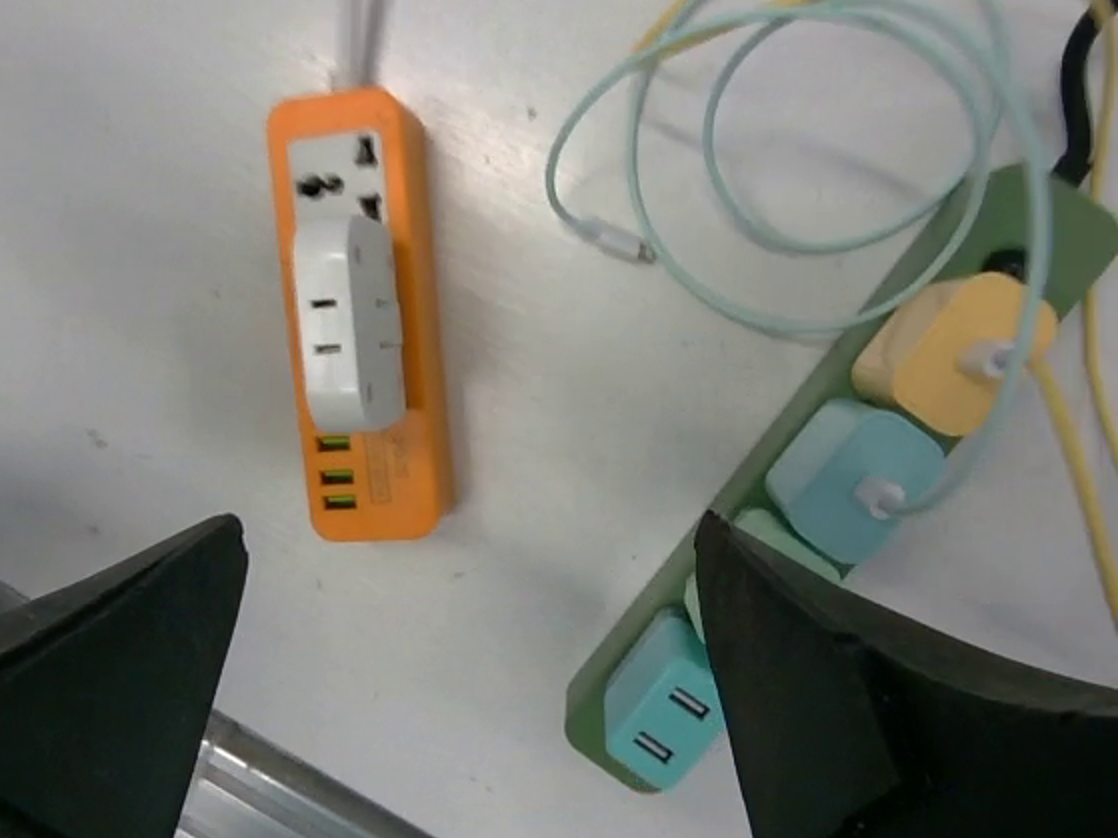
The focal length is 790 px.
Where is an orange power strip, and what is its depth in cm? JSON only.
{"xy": [367, 489], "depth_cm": 28.6}
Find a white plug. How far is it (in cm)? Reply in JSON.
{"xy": [349, 325], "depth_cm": 21.9}
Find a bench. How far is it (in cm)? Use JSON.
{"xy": [79, 265], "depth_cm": 32.4}
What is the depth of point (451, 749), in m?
0.33
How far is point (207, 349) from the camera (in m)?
0.32
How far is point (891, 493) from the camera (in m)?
0.21
